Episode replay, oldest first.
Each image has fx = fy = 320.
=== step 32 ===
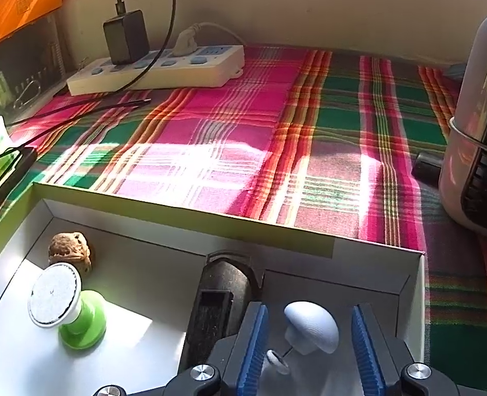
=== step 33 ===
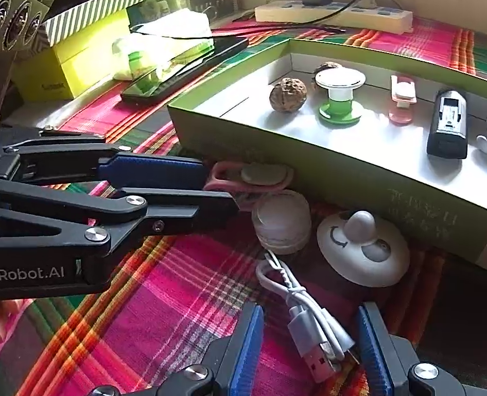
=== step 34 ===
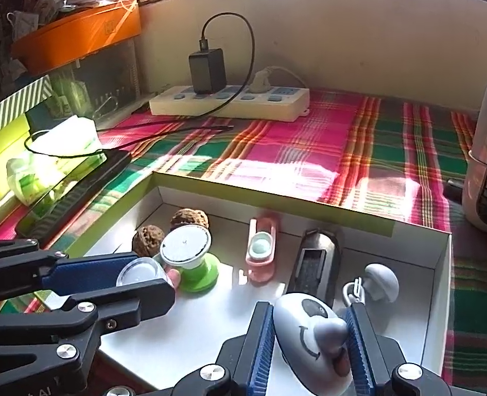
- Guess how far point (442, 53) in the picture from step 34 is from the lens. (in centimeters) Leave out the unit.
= 37.6
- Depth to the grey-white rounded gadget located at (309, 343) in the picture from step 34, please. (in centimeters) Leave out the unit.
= 10.0
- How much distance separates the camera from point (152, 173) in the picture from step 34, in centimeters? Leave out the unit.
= 27.5
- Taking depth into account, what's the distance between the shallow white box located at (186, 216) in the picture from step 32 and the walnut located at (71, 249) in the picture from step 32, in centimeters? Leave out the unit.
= 6.9
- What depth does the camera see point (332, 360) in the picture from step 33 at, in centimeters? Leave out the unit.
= 10.0
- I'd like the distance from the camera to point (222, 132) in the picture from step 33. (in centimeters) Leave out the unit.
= 18.4
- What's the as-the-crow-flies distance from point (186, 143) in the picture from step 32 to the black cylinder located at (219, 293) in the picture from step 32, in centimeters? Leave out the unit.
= 15.4
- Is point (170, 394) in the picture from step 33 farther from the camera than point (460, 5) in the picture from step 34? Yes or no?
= No
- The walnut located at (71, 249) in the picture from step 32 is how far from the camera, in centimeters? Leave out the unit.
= 15.2
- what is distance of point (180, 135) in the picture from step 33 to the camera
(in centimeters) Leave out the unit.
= 22.2
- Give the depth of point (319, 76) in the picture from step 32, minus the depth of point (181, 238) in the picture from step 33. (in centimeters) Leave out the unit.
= 15.4
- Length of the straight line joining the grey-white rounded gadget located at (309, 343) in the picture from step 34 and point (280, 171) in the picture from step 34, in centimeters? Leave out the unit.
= 22.2
